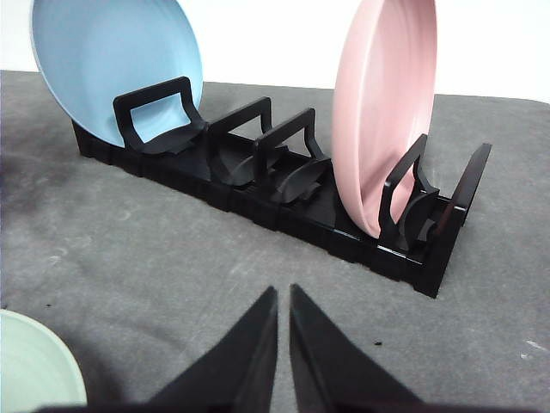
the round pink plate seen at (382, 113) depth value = 33.6 centimeters
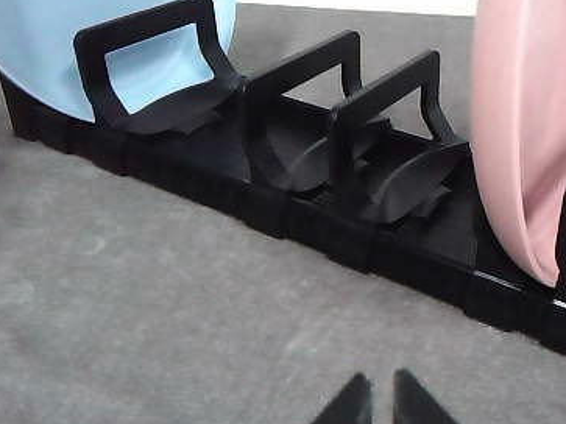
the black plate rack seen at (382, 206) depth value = 34.3 centimeters
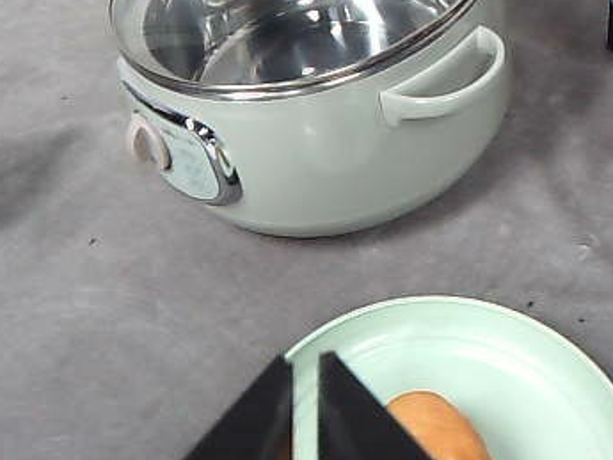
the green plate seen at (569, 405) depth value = 40.5 centimeters
